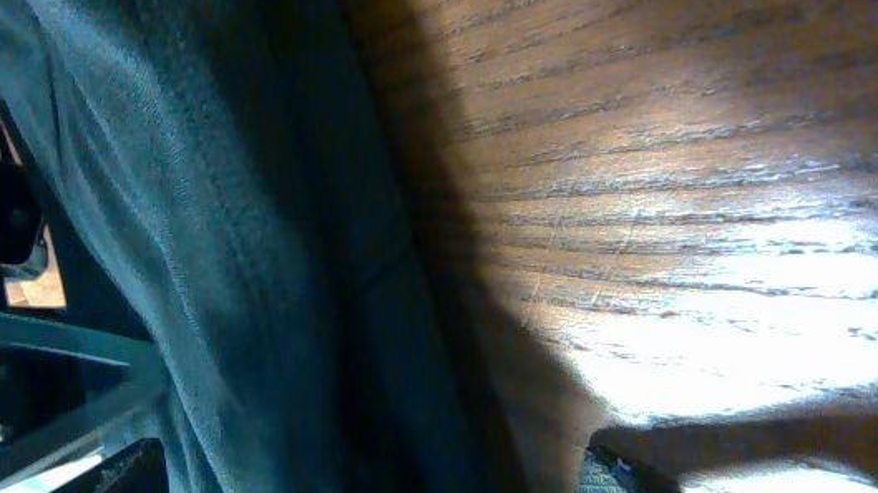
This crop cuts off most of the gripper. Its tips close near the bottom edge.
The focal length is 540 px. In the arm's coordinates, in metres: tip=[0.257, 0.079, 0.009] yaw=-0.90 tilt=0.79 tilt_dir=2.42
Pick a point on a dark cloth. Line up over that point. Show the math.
Dark cloth: pixel (188, 100)
Going straight down, the gripper lands at: (454, 423)
Error right in the picture ≈ -0.047 m
Error up in the picture ≈ 0.058 m
Picture right, in the arm's axes = (cos(yaw), sin(yaw)) = (cos(-0.90), sin(-0.90)) = (0.622, -0.783)
Picture up, in the arm's axes = (-sin(yaw), cos(yaw)) = (0.783, 0.622)
Move = error right · picture right + error up · picture up = -0.047 · (0.622, -0.783) + 0.058 · (0.783, 0.622) = (0.016, 0.073) m
Goal = tip + move = (0.257, 0.079) + (0.016, 0.073) = (0.273, 0.152) m
Length of the move = √(0.016² + 0.073²) = 0.075 m
Lined up before the move (within 0.02 m)? 0.075 ≥ 0.02, so no
